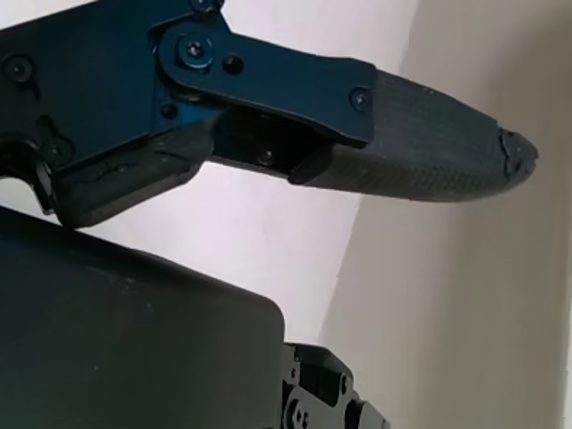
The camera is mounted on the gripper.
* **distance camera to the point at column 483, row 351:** 76.6 cm.
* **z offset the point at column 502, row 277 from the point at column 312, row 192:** 21.0 cm.
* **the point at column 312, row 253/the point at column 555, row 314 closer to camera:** The point at column 312, row 253.
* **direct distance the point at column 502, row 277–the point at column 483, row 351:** 10.9 cm.
